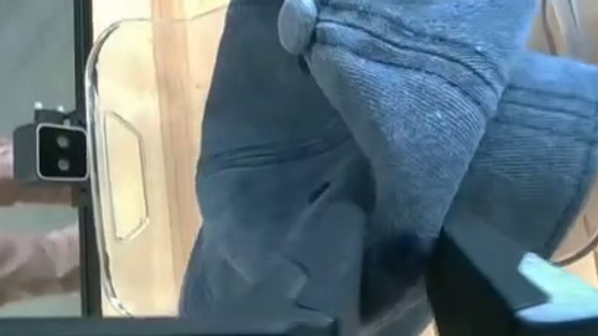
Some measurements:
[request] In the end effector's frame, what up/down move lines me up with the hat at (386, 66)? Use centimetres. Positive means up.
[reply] 3.4
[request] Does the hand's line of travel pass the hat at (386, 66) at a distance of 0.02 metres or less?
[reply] Nope
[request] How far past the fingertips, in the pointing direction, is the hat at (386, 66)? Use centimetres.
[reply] 0.9
